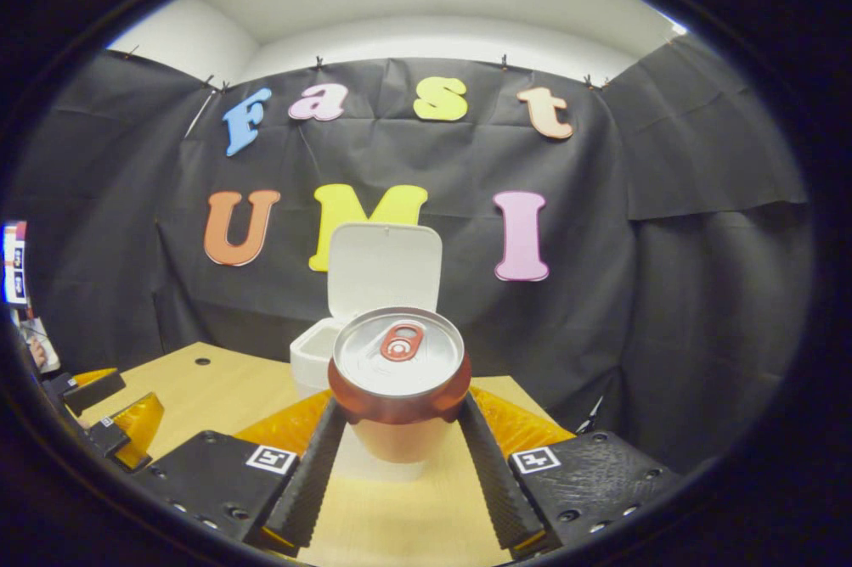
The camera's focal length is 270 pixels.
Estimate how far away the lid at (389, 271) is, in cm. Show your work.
Actual size ≈ 19.4 cm
Edge pixels: (328, 271), (440, 271)
Size in the image = 440 - 328 = 112 px
Depth = focal length · actual size / size in the image = 270 · 19.4 / 112 = 46.8 cm
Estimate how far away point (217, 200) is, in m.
0.796
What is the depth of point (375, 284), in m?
0.462
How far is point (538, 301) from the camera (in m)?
0.749
